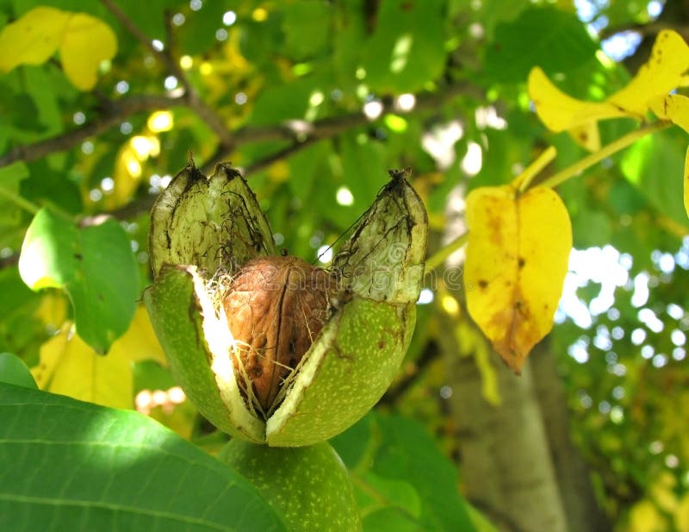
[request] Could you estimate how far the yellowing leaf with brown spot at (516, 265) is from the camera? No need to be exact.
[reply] 11 inches
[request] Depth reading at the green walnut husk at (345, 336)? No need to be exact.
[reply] 8 inches
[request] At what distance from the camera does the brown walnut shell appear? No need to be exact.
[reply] 9 inches
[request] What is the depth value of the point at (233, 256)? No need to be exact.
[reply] 10 inches
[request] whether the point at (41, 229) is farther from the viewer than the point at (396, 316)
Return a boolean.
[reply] true
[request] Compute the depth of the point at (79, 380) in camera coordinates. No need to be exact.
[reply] 11 inches
